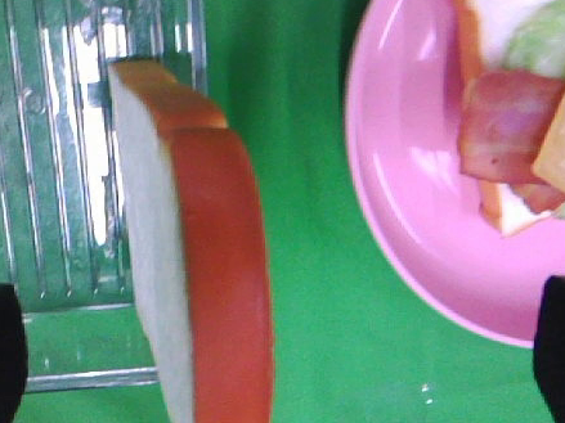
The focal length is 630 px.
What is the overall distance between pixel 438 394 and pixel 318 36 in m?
0.186

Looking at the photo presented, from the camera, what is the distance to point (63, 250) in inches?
10.71

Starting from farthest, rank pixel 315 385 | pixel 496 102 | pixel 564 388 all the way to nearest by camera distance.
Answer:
pixel 315 385 > pixel 496 102 > pixel 564 388

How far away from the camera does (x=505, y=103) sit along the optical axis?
0.246 m

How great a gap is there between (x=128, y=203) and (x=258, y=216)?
0.118m

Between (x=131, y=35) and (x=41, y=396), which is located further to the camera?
(x=41, y=396)

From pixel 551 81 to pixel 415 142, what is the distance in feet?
0.194

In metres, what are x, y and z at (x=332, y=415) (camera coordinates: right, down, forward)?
(0.024, 0.099, 0.320)

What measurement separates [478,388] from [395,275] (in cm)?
7.7

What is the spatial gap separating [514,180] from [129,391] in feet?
0.634

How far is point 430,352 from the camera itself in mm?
317

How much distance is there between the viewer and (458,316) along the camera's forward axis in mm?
277

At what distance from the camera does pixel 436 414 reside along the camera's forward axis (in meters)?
0.329

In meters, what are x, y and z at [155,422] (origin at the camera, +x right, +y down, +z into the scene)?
(-0.059, 0.098, 0.307)

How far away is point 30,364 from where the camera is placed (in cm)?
28.9

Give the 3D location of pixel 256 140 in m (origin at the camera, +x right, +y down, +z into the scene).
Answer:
(-0.011, -0.030, 0.271)

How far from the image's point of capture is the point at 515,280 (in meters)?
0.297

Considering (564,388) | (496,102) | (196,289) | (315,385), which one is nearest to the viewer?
(564,388)

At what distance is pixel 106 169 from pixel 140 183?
77mm

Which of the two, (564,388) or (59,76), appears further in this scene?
(59,76)

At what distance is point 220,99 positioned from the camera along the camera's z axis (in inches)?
10.37

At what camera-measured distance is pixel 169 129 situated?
0.153 meters

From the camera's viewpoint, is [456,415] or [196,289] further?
[456,415]
